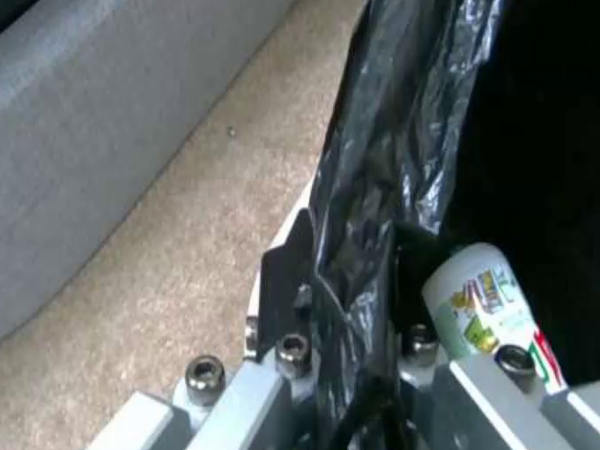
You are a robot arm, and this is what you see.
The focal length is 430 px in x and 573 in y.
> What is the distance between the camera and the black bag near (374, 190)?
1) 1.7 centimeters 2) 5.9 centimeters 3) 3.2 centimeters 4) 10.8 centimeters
4)
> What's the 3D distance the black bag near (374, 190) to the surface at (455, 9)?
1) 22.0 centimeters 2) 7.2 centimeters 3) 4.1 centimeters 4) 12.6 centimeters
3)
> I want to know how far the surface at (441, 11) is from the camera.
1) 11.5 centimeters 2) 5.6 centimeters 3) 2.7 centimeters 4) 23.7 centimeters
1)
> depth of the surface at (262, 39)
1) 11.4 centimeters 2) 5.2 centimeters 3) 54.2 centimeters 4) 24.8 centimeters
3)
